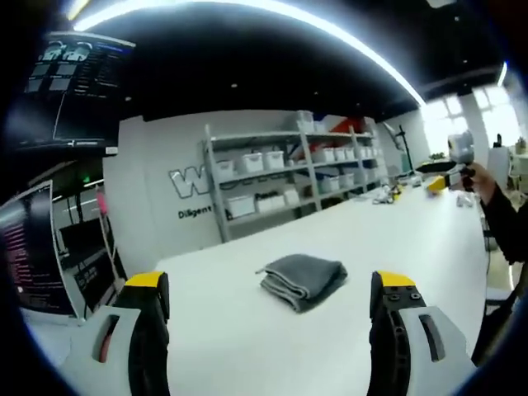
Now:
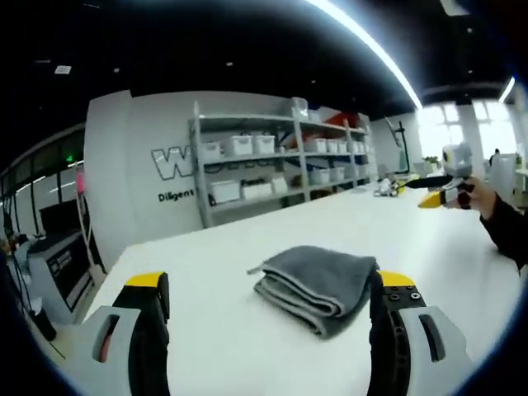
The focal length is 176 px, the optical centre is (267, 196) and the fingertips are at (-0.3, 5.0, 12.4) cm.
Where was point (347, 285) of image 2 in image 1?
[315, 278]
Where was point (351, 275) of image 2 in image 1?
[320, 273]
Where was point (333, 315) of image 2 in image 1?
[303, 297]
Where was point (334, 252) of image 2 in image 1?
[314, 258]
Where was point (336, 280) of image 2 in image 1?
[309, 276]
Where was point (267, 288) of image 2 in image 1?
[269, 283]
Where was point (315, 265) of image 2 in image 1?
[299, 267]
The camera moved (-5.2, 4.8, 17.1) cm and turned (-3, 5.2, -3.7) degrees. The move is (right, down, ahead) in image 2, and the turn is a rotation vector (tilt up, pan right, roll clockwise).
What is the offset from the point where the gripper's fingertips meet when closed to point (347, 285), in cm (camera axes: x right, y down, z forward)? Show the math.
In image 1: (315, 278)
Lens distortion: too large to triangulate
Depth by eye ≈ 22.5 cm
Right of the camera ≈ 12.4 cm
Down from the camera ≈ 13.6 cm
Offset = (right, down, depth) − fingertips = (12.4, 13.6, 22.5) − (-0.3, 5.0, 12.4) = (12.7, 8.6, 10.1) cm
Is that point where the fingertips would close? no
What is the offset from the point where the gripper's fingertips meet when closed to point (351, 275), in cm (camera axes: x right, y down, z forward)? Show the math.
In image 1: (320, 273)
Lens distortion: too large to triangulate
Depth by eye ≈ 24.1 cm
Right of the camera ≈ 13.6 cm
Down from the camera ≈ 12.8 cm
Offset = (right, down, depth) − fingertips = (13.6, 12.8, 24.1) − (-0.3, 5.0, 12.4) = (13.9, 7.8, 11.7) cm
Is that point where the fingertips would close? no
